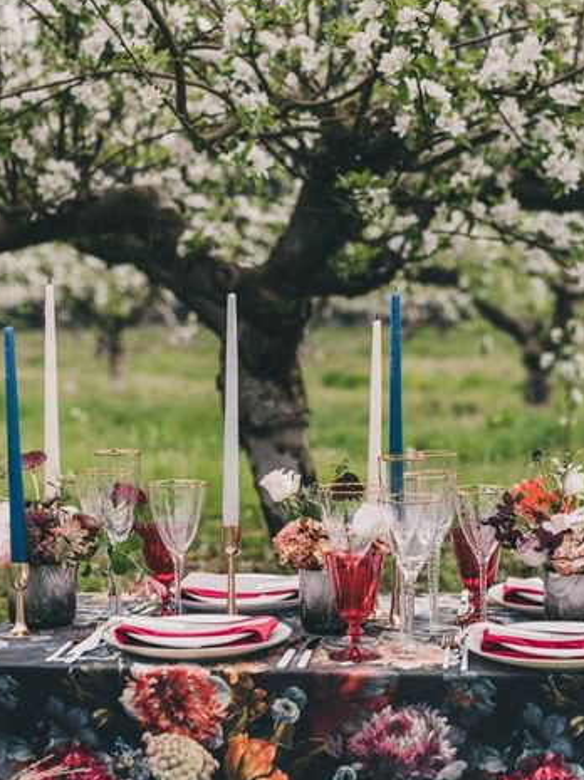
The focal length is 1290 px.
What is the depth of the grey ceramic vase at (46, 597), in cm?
360.4
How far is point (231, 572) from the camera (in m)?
3.355
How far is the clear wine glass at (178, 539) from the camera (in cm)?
347.7
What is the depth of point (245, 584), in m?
3.861
